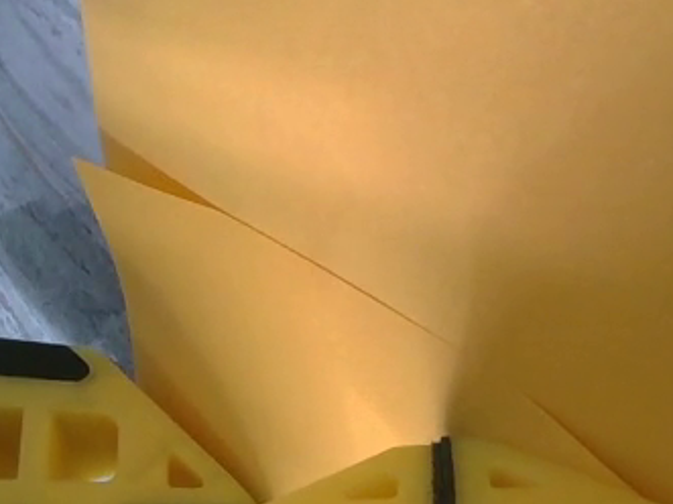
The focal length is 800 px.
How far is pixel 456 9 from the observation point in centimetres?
7.0

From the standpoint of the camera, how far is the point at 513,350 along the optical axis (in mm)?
81

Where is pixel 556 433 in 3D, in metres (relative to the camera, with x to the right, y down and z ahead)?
(0.023, 0.019, 0.082)

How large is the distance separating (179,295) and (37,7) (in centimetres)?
5.1

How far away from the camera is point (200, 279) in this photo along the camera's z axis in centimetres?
12.2

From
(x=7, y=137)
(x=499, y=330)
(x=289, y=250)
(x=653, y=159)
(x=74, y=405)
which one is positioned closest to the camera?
(x=653, y=159)

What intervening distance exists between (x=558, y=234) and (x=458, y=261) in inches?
0.53

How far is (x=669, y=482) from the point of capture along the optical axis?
0.242 ft

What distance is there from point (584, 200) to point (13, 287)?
0.503ft

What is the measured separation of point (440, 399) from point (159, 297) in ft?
0.190

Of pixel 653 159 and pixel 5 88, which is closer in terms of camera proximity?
pixel 653 159

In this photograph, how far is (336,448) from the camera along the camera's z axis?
114mm

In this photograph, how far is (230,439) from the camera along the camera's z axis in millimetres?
136

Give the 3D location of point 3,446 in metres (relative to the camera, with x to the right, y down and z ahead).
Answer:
(-0.050, 0.029, 0.130)

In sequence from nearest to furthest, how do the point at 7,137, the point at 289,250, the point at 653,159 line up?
1. the point at 653,159
2. the point at 289,250
3. the point at 7,137

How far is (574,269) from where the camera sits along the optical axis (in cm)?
7.2

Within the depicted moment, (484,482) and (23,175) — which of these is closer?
(484,482)

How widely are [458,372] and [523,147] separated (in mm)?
30

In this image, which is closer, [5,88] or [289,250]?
[289,250]

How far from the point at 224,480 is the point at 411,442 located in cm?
4.4

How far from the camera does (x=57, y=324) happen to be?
177 mm

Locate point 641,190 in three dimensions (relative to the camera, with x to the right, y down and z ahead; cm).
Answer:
(2.5, -0.5, 6.3)

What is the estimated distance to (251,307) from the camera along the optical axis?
11.5cm
